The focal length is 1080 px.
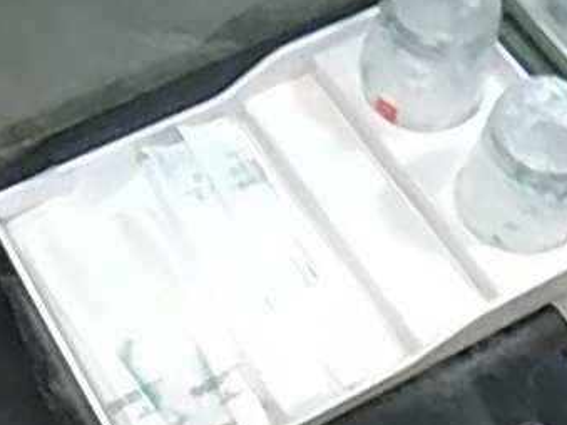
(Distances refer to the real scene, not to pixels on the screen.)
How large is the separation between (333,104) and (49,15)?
18.9 cm

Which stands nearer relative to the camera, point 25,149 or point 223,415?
point 223,415

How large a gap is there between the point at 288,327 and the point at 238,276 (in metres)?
0.04

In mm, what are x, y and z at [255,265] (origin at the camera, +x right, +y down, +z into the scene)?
(-17, 31, 636)

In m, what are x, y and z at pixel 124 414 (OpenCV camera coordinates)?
(-0.089, 0.112, 0.591)

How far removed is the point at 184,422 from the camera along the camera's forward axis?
0.59m

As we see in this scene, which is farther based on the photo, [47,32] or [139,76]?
[139,76]

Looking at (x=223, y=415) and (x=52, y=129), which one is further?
(x=52, y=129)

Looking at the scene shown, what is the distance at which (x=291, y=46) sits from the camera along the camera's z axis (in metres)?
0.70

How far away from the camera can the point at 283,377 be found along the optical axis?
597 millimetres

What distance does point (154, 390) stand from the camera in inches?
23.58

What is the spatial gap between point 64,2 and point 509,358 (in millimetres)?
323

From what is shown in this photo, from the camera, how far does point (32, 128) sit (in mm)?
652

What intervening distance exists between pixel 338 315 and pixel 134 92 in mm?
193

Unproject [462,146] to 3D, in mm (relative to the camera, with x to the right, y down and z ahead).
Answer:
(108, -39, 668)

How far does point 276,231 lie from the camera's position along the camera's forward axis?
0.65 m

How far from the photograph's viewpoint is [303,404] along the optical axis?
0.59 metres

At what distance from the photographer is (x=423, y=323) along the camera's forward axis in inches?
23.74

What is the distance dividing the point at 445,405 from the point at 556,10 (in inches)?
10.77

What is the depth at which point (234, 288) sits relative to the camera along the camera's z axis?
24.81 inches

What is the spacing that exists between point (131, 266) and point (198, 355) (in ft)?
0.24
